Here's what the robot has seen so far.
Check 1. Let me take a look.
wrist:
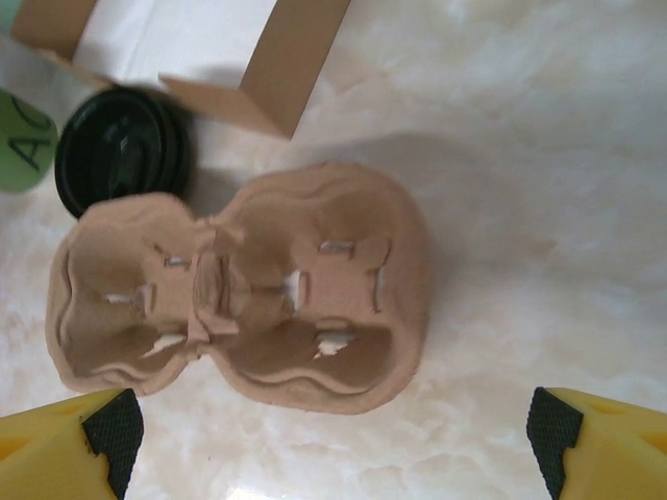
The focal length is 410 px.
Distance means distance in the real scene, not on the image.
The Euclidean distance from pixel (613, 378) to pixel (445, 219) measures 0.10m.
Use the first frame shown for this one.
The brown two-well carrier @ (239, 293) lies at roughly 0.21m from the camera.
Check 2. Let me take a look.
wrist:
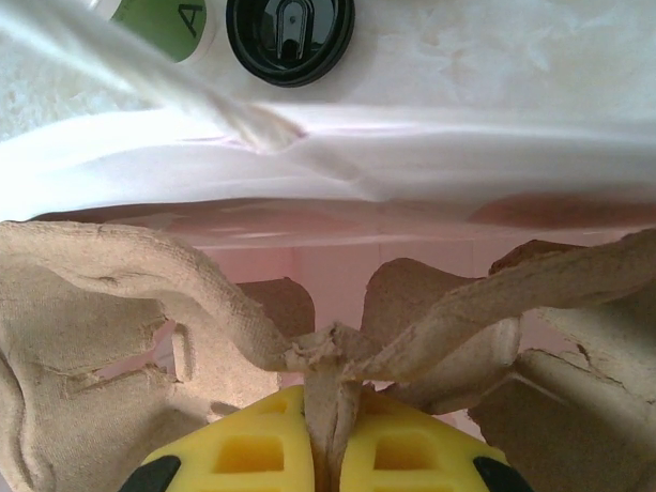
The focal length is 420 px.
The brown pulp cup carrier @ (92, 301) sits 0.11m from the camera.
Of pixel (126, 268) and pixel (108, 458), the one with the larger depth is pixel (108, 458).
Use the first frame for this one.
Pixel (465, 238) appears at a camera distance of 0.20m.
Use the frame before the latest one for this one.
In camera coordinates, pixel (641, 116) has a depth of 0.18m.
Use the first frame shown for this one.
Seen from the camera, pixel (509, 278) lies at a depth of 0.19m.
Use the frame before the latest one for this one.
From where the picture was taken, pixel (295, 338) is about 0.22m away.
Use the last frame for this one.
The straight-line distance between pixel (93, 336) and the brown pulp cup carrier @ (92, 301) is 0.01m.
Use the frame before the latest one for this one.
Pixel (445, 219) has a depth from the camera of 0.21m.
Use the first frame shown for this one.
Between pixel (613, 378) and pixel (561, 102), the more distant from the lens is pixel (561, 102).
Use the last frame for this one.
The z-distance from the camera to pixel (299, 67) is 0.29m.
